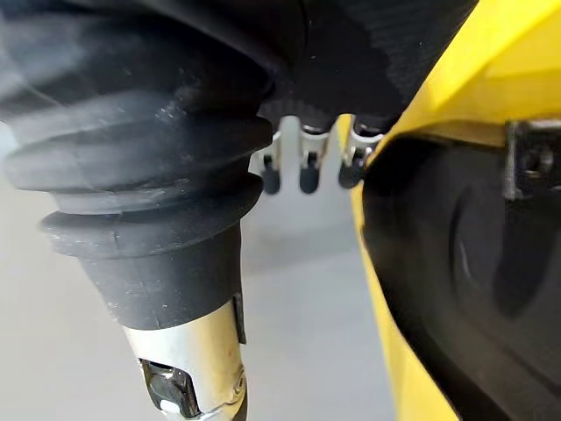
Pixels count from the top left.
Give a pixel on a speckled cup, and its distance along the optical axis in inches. I don't see the speckled cup anywhere in the frame.
Estimate how far from the lens the black housing located at (x=455, y=289) is. No need to be exact. 7 inches
